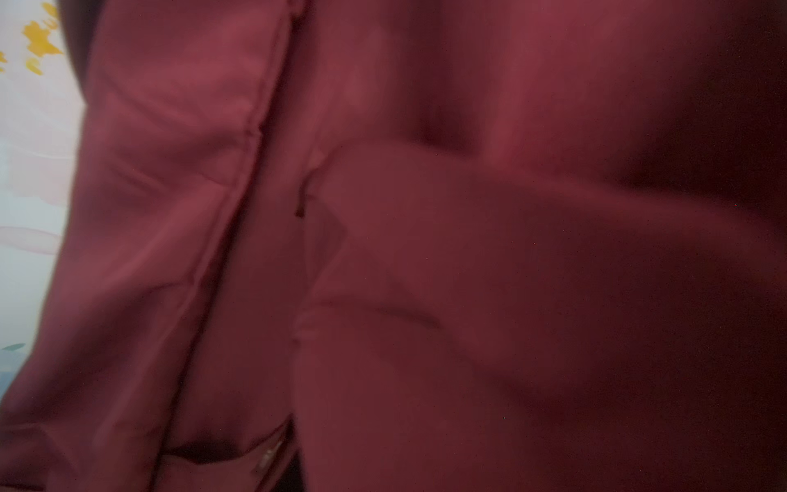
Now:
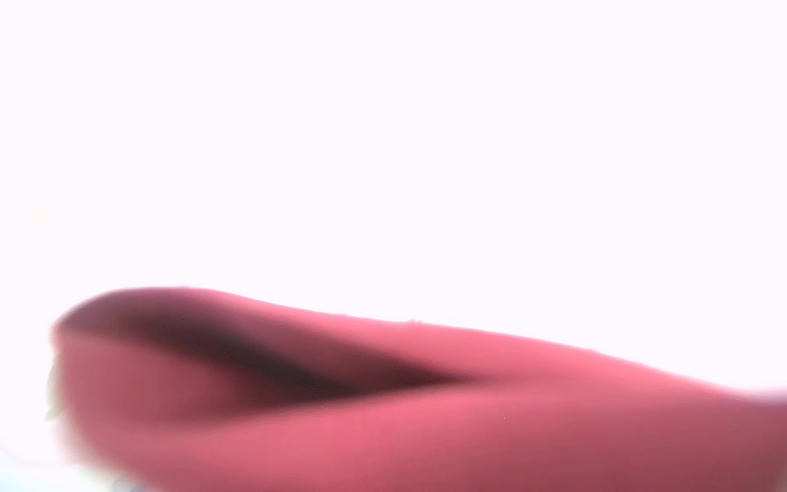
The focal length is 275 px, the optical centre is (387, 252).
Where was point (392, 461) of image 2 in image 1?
moved
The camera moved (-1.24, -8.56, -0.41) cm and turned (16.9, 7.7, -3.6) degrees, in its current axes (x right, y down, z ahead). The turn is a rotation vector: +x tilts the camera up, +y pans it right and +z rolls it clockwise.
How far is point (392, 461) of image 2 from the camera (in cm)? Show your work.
In image 1: it moved, so can't triangulate
Depth ≈ 7.1 cm
